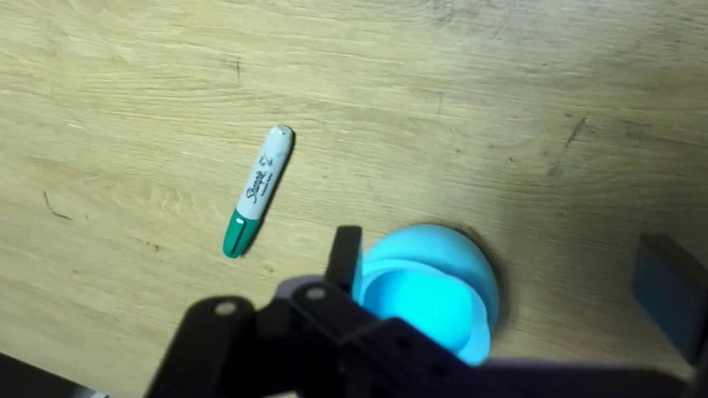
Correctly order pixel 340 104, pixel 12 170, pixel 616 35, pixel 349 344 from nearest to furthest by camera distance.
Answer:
pixel 349 344 < pixel 616 35 < pixel 340 104 < pixel 12 170

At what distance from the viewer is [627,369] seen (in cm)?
9.1

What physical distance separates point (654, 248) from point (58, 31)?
17.97 inches

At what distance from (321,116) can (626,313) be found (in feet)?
0.827

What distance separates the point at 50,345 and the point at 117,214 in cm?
26.9

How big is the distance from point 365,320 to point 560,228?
263mm

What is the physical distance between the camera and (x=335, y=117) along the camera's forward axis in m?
0.363

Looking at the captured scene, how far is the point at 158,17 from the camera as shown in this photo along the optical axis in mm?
386

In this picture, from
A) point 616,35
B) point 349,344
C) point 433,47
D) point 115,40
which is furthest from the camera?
point 115,40

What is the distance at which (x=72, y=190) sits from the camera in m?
0.512

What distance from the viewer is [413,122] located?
0.341 metres

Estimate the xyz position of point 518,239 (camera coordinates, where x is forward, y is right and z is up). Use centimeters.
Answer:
(34.6, 11.4, -2.8)

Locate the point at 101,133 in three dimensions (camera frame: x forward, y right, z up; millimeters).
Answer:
(461, -217, 56)

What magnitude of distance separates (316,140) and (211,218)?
0.451 ft

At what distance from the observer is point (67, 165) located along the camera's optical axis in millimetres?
498

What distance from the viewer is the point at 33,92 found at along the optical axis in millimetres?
472

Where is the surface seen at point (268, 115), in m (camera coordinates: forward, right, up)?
(0.385, -0.063, 0.062)

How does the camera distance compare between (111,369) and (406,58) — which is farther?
(111,369)

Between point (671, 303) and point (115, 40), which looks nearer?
point (671, 303)

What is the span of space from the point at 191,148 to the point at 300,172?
100 mm

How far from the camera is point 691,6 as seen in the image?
0.252 metres

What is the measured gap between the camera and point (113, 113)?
44.5cm

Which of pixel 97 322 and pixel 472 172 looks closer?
pixel 472 172
